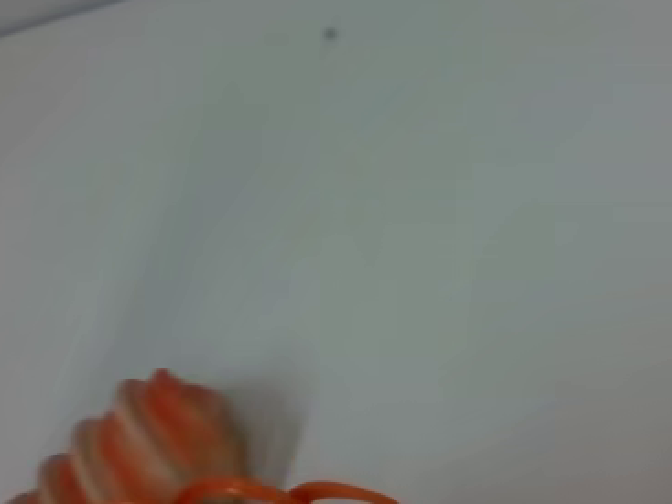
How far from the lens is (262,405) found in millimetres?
379

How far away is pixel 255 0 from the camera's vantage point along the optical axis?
0.52 meters

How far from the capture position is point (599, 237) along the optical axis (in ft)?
1.05

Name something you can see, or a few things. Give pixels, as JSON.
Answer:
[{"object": "bread", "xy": [83, 499]}]

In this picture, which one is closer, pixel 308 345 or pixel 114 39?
pixel 308 345

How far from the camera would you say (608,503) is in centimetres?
27.7

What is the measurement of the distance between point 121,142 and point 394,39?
167 millimetres

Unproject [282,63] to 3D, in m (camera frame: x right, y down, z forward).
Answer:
(-0.023, -0.082, 0.480)

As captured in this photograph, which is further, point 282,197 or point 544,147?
point 282,197

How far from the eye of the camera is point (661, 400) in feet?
0.93

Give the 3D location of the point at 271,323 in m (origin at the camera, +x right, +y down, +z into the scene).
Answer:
(-0.023, 0.026, 0.397)

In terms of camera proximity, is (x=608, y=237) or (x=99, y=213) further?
(x=99, y=213)

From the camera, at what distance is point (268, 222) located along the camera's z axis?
429mm

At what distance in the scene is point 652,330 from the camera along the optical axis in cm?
29.4

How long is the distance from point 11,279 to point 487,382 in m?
0.30

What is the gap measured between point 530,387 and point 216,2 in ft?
1.00

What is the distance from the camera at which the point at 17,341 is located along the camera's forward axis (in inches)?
20.01

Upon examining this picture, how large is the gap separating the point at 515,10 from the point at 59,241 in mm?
251
